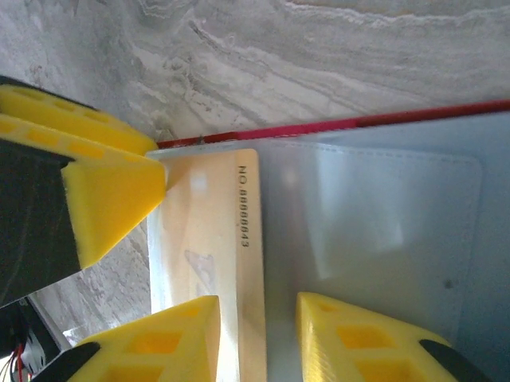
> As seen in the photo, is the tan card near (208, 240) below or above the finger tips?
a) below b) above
b
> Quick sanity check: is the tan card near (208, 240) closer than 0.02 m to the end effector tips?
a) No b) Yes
a
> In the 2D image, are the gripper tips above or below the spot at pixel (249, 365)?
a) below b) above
b
